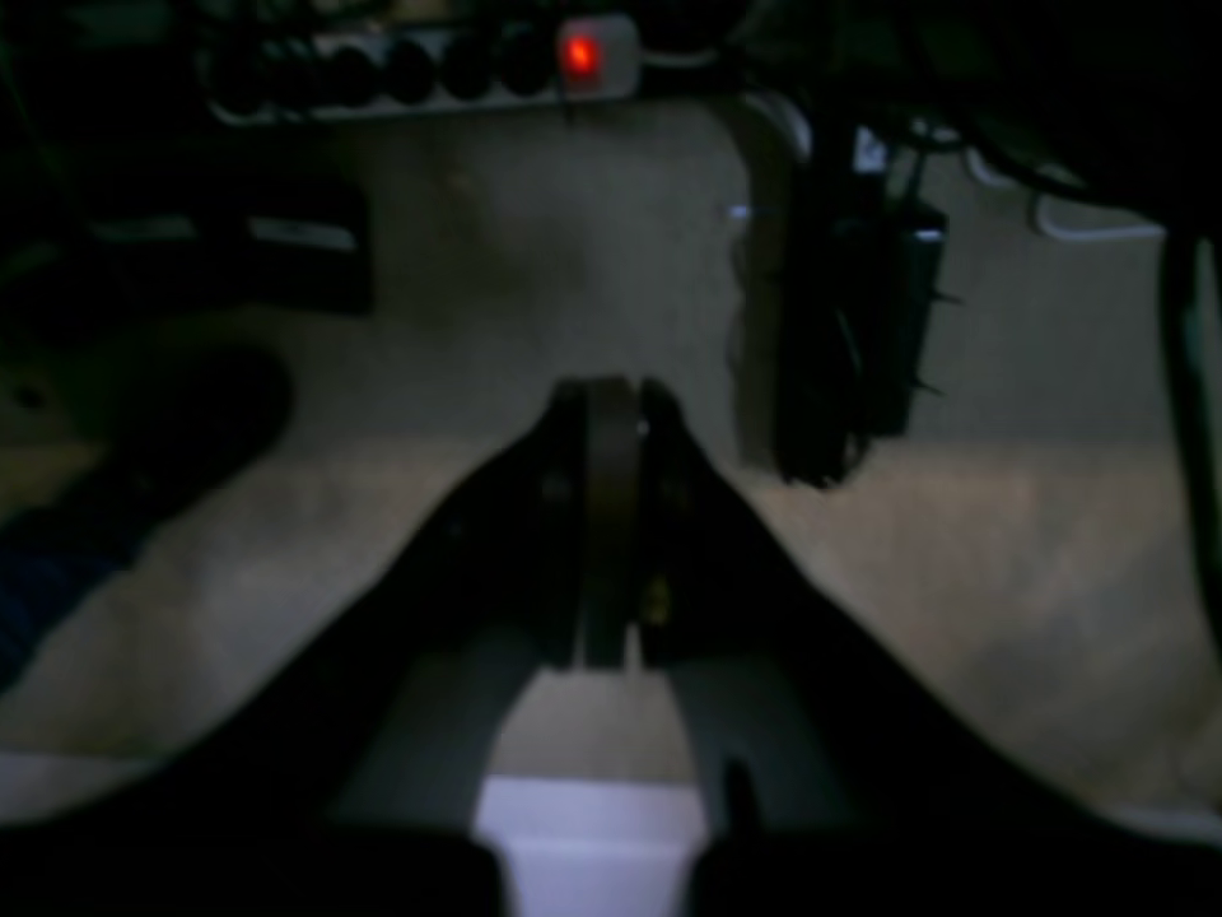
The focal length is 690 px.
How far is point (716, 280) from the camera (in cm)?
65.0
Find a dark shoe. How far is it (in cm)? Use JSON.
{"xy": [206, 434], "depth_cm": 70.6}
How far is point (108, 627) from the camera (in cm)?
94.7
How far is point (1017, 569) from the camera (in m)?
0.812
